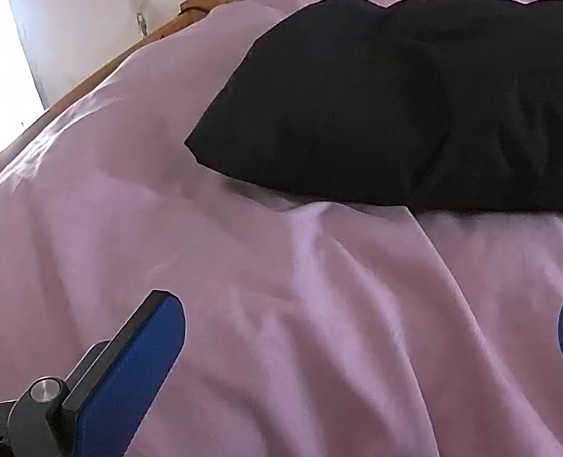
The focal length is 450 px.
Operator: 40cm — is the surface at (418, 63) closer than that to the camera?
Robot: Yes
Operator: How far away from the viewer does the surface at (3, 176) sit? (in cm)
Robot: 31.3
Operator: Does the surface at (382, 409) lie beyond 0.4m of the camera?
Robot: No
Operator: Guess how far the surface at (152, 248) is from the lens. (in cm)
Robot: 24.9
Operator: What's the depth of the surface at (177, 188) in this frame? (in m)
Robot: 0.297
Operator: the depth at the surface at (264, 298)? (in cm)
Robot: 20.4
